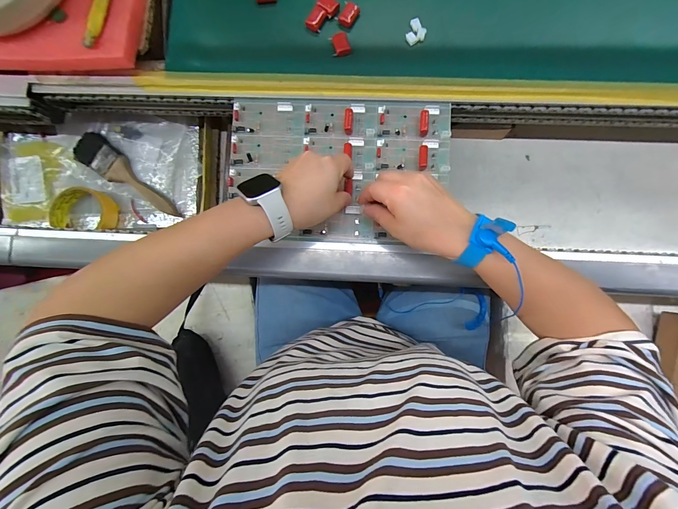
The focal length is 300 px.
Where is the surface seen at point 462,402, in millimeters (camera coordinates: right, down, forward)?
(101, 121, 249)

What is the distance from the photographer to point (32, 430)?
189 millimetres

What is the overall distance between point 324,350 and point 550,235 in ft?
1.323

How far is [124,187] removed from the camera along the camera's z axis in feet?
1.609

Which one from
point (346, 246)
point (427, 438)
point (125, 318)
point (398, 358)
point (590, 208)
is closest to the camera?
point (427, 438)

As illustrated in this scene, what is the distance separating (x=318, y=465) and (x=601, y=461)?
193 mm

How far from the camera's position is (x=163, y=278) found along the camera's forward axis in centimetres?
26.6

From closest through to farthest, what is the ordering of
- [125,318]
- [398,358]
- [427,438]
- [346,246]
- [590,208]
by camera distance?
[427,438], [125,318], [398,358], [346,246], [590,208]

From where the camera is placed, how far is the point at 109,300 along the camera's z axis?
0.821ft

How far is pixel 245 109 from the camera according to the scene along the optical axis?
0.405 meters

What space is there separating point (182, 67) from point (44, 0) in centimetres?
17.2

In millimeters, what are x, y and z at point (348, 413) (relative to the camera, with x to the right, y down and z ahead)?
(8, 125, 239)

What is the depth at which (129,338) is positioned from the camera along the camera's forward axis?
0.260m

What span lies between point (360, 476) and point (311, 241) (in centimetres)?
25.9

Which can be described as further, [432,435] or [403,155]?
[403,155]

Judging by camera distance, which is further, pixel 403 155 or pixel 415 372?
pixel 403 155

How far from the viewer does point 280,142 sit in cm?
40.2

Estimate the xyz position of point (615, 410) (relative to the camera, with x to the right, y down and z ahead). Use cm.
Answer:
(21.5, 12.1, 23.6)

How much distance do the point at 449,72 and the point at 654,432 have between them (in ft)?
1.357

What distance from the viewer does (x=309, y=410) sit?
23.7 centimetres

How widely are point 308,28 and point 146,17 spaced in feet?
0.691

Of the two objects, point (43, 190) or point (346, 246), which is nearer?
point (346, 246)

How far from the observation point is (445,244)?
288 millimetres
